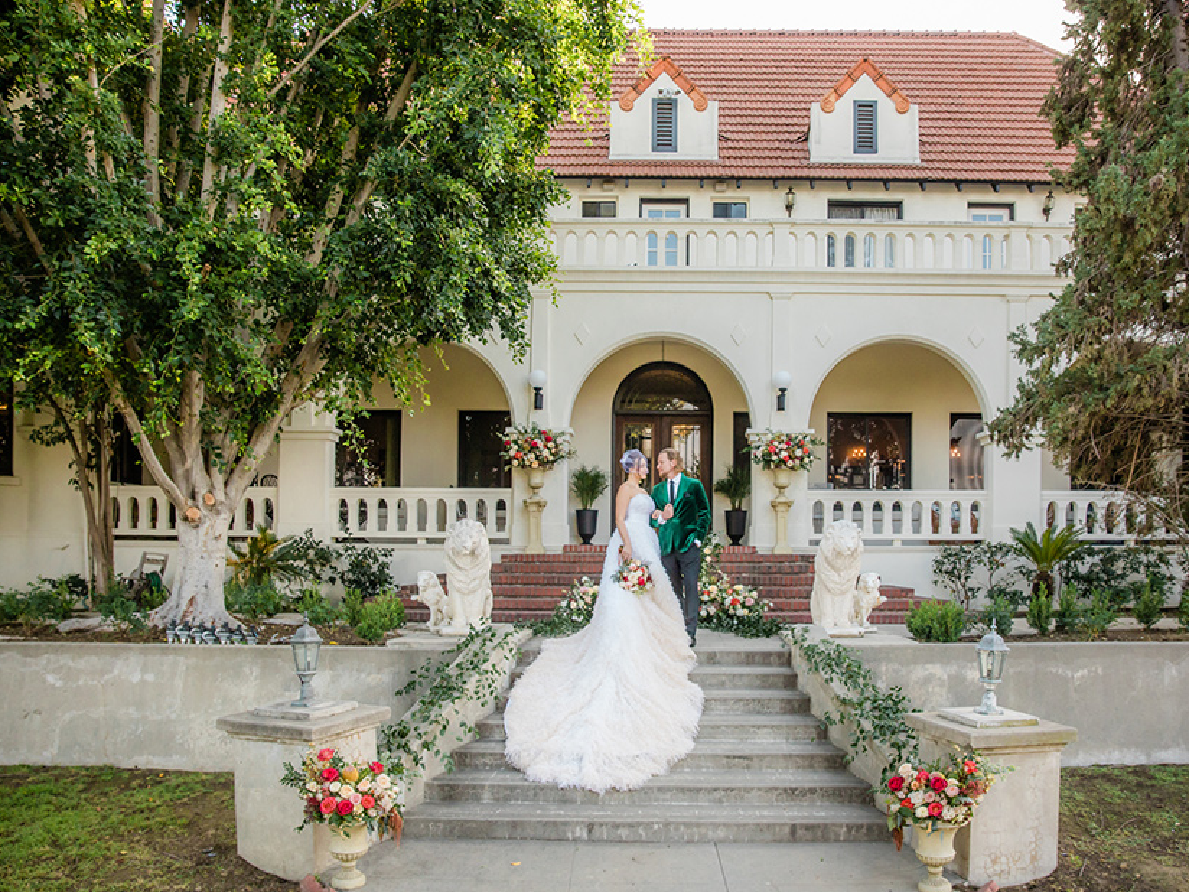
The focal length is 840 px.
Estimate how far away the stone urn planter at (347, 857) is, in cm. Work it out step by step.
Edges: (349, 827), (350, 889)
True span ≈ 36.3 cm
Apparent span = sqrt((350 - 349)^2 + (889 - 827)^2) = 62 px
Distance from the camera = focal length * true span / apparent span = 840 * 36.3 / 62 = 491.8 cm
